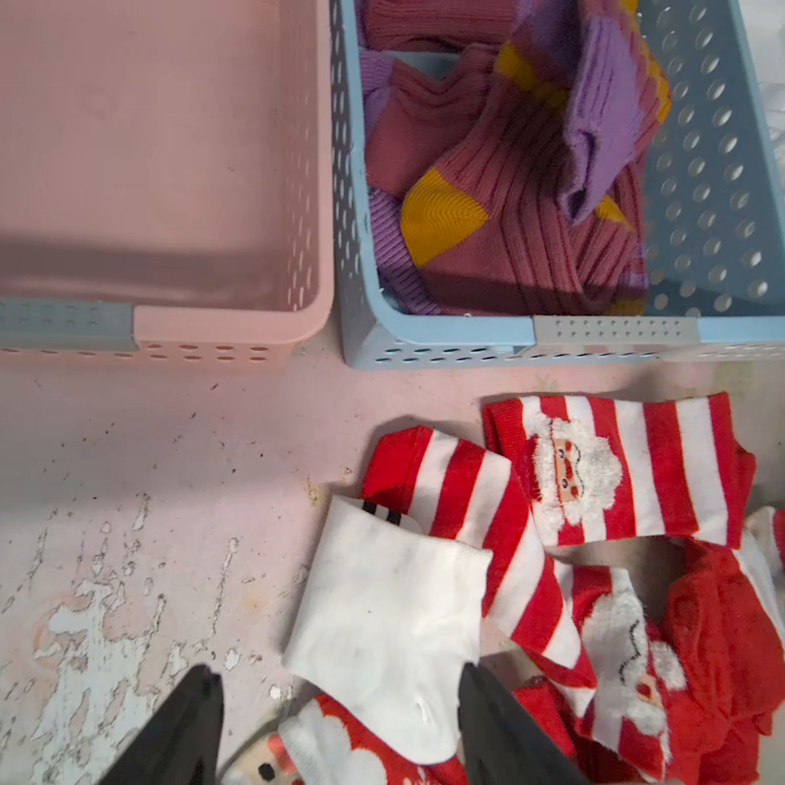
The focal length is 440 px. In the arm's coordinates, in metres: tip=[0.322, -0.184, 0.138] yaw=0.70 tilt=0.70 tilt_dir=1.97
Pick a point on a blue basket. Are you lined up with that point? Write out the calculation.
Blue basket: at (725, 279)
Where the gripper would land if it went straight down: (281, 580)
Offset right in the image ≈ 0.219 m
Offset up in the image ≈ 0.141 m
Image right, in the arm's axes = (cos(yaw), sin(yaw)) = (cos(0.70), sin(0.70)) = (0.765, 0.644)
Image up, in the arm's axes = (-sin(yaw), cos(yaw)) = (-0.644, 0.765)
Move = offset right * image right + offset up * image up = 0.219 * (0.765, 0.644) + 0.141 * (-0.644, 0.765) = (0.077, 0.249) m
New position = tip + move = (0.322, -0.184) + (0.077, 0.249) = (0.399, 0.065) m
Length of the move = sqrt(0.077^2 + 0.249^2) = 0.261 m
Lined up (within 0.02 m)? 0.261 >= 0.02, so no
